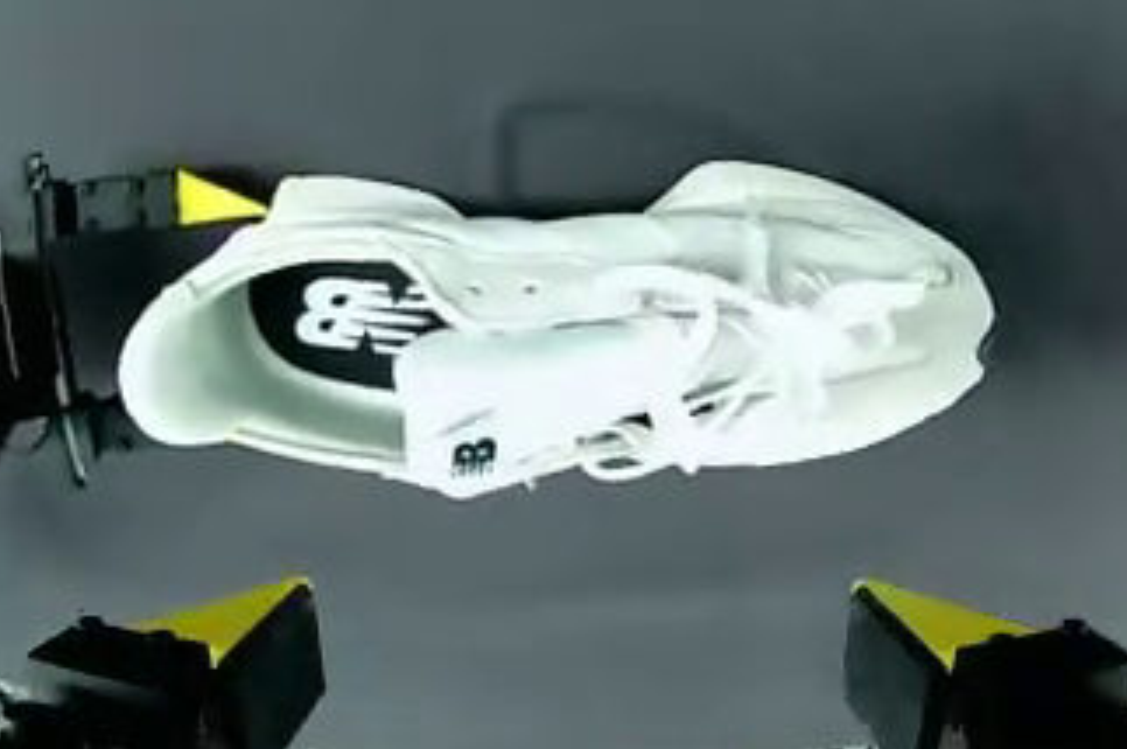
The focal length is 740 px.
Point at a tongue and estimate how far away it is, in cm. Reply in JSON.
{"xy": [498, 407], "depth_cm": 16.9}
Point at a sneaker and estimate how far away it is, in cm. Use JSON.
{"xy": [761, 320], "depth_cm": 19.2}
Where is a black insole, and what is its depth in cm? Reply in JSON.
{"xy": [334, 320], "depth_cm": 24.5}
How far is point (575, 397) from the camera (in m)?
0.18
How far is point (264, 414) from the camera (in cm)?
22.8
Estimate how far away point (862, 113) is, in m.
0.26
